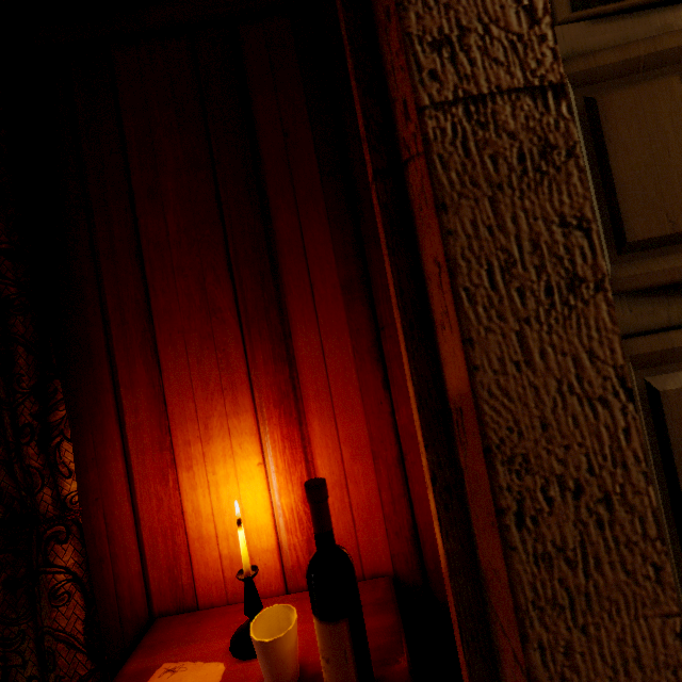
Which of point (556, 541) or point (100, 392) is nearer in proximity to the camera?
point (556, 541)

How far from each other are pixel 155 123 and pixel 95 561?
152cm

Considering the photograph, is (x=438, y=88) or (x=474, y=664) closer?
(x=438, y=88)

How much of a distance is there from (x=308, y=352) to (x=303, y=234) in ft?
1.34

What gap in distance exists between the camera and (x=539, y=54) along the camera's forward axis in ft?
1.65

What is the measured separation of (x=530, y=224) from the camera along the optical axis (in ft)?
1.62

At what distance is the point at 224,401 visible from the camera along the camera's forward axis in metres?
1.16

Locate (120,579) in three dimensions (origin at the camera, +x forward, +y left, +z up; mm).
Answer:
(1140, 735, -796)

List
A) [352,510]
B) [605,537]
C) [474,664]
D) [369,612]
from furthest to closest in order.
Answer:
[352,510] > [369,612] > [474,664] > [605,537]

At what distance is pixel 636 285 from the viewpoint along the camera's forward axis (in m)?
0.65

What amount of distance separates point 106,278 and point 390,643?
4.58ft

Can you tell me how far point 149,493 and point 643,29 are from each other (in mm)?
1759

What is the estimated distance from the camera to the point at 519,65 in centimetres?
50

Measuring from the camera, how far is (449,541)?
622 millimetres

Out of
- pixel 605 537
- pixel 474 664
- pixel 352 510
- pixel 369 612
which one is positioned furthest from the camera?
pixel 352 510

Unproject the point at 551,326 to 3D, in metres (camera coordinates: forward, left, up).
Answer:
(0.49, -0.30, 0.02)

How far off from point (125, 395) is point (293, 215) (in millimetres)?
846

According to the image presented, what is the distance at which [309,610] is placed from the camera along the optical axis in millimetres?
1028

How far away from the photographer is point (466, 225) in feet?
1.62

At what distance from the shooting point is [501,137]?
19.7 inches

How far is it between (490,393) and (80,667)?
4.52 ft

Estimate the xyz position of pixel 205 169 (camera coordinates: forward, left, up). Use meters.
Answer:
(1.20, 0.48, 0.60)

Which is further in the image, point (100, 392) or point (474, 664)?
point (100, 392)
